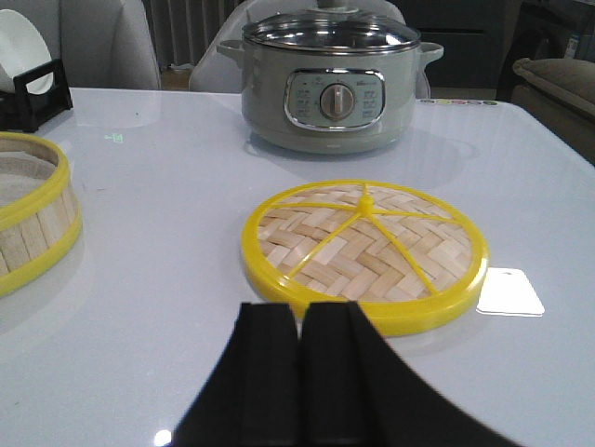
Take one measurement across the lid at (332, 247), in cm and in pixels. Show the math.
Actual size ≈ 20.6 cm
Edges: (244, 229), (483, 279)
Size in pixels = √((483 - 244)² + (279 - 229)²) = 244 px
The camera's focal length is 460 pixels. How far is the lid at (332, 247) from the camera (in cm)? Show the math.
Distance = focal length · actual size / size in pixels = 460 · 20.6 / 244 = 38.8 cm
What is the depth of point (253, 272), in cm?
37.3
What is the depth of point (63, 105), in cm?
74.2
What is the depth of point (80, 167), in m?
0.572
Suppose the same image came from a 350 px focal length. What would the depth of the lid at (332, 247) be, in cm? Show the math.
Distance = focal length · actual size / size in pixels = 350 · 20.6 / 244 = 29.5 cm
